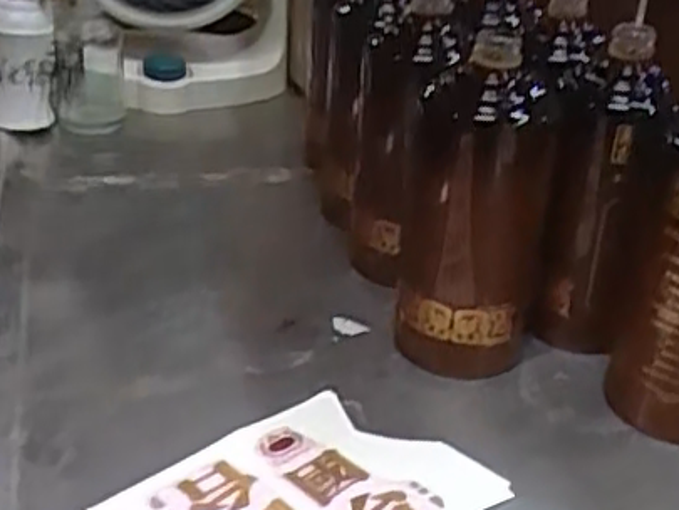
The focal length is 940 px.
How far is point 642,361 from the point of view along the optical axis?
497mm

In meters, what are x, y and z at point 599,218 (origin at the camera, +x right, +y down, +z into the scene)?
(0.151, -0.021, 0.538)

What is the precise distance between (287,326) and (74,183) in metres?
0.249

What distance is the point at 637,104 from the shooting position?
522mm

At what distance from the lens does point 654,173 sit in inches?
20.61

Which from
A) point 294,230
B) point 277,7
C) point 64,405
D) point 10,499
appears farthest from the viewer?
point 277,7

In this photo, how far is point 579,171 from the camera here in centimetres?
52.4

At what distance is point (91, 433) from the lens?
478mm

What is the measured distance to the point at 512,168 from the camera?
0.502m

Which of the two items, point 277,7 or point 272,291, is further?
point 277,7

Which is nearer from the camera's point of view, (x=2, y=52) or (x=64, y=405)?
(x=64, y=405)

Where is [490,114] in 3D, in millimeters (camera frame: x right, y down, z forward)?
(80, -75, 495)

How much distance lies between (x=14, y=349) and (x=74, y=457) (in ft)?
0.291

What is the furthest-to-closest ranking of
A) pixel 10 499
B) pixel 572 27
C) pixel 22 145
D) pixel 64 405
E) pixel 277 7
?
1. pixel 277 7
2. pixel 22 145
3. pixel 572 27
4. pixel 64 405
5. pixel 10 499

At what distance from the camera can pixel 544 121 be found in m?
0.495

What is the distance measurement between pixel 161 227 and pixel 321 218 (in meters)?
0.118

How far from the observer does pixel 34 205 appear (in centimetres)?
71.5

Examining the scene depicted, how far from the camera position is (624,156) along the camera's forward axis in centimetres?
51.7

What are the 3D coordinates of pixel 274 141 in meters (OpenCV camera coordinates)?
(-0.067, -0.116, 0.964)

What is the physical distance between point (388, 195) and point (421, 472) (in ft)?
0.675

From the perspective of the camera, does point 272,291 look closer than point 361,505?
No

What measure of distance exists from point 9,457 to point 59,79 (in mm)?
410

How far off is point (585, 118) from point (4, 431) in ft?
1.141
